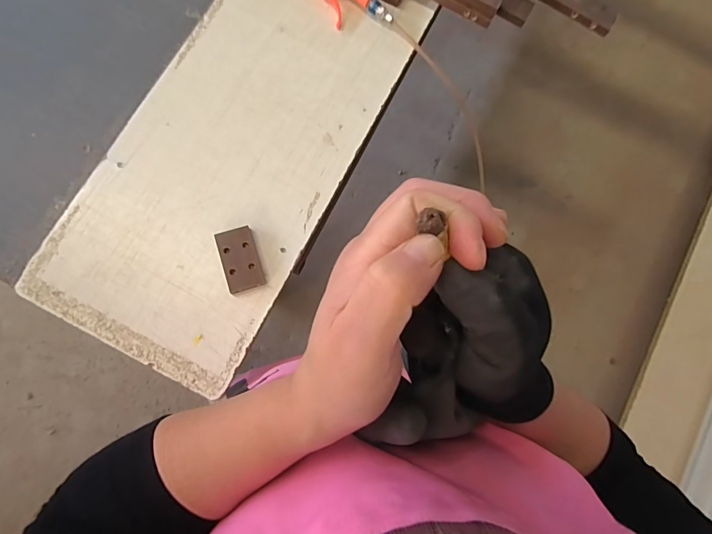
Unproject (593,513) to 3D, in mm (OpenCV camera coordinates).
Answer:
(128, 135, 223)

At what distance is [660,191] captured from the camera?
149.1 centimetres

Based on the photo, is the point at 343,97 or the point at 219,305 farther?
the point at 343,97

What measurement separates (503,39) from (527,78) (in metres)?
0.184

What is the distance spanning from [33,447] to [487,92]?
205.1cm

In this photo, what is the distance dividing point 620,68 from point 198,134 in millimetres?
1717

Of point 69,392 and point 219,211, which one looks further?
point 69,392

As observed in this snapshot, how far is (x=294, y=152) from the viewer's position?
0.706m

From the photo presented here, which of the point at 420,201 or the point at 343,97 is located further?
the point at 343,97

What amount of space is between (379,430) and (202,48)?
786mm

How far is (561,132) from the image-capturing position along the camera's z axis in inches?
64.20

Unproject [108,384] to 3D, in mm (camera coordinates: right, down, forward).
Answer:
(-807, 384, 1207)

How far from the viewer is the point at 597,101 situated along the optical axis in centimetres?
169.6

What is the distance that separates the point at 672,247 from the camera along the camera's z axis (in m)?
1.513

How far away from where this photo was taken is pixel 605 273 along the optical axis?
5.119ft

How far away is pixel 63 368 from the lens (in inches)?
47.14

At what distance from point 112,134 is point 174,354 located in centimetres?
41.7

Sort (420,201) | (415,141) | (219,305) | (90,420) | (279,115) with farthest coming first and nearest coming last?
(415,141) > (90,420) > (279,115) > (219,305) > (420,201)

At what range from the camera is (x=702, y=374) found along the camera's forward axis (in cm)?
122.1

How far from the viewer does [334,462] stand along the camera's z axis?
215 mm

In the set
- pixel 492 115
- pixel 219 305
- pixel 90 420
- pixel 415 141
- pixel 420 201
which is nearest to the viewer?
pixel 420 201

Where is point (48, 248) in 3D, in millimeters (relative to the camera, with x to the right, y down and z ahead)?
(-510, -31, 611)

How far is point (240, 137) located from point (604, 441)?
26.13 inches
